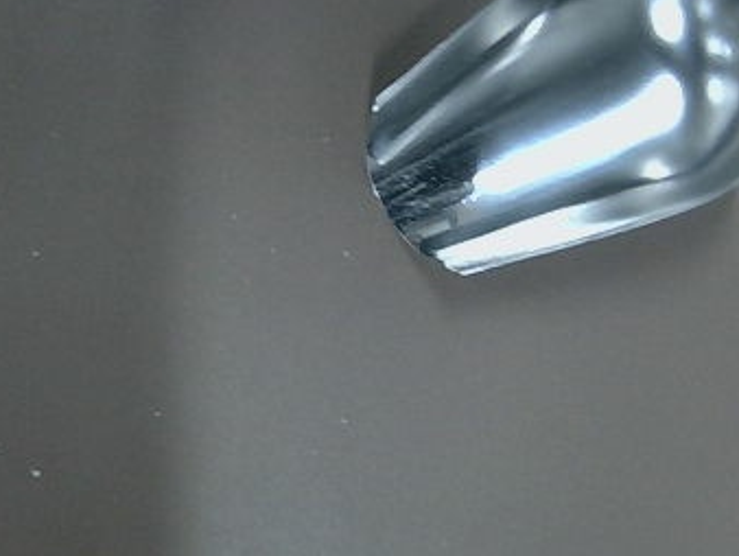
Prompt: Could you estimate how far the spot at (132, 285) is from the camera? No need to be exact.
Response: around 368 millimeters

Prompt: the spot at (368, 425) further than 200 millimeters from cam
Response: yep

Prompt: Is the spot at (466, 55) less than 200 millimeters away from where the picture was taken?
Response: nope

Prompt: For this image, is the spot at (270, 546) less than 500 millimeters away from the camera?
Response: yep

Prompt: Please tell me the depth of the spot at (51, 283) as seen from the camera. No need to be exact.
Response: around 367 millimeters

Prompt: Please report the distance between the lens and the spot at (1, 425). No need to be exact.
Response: around 370 millimeters

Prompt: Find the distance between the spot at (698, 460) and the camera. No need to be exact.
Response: around 386 millimeters

